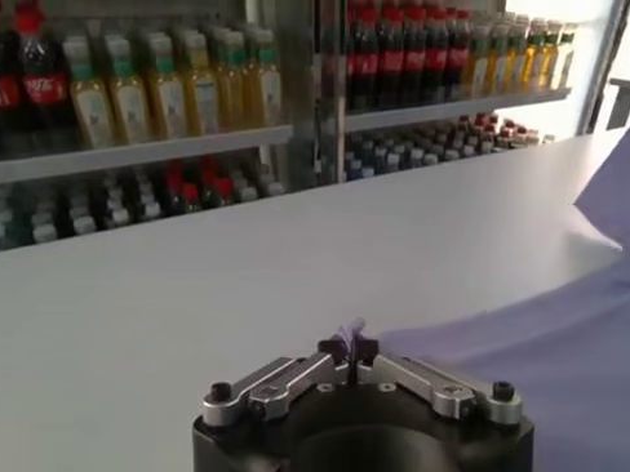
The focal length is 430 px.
**Question:** What depth does the camera see the spot at (580, 347) at, in millimetres? No need to be exact.
**Answer:** about 277 millimetres

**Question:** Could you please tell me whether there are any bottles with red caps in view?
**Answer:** Yes, there are bottles with red caps on the shelves.

**Question:** How far is the spot at (580, 347) to the surface at (171, 446), in millimetres? No need to be exact.
**Answer:** about 260 millimetres

**Question:** Quick sanity check: the surface at (171, 446) more than 100 millimetres out from the camera? Return a boolean.
**Answer:** true

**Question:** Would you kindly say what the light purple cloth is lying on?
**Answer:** On a white tabletop

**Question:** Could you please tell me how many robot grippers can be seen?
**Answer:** One gripper

